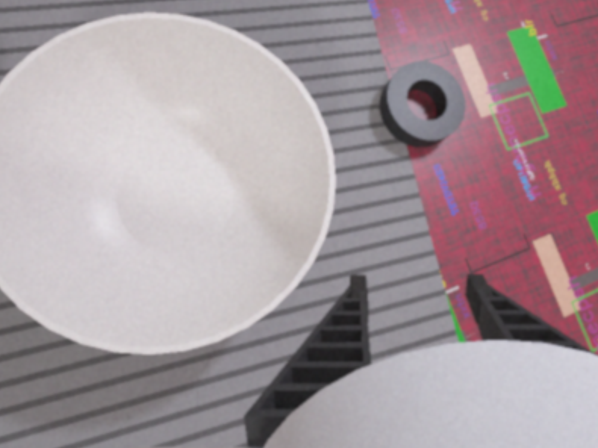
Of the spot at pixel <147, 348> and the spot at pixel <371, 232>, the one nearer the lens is the spot at pixel <147, 348>.
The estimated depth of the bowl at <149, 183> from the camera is 31.9 cm.
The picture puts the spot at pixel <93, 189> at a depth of 31.0 cm.
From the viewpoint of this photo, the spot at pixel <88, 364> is 30.3 cm away.
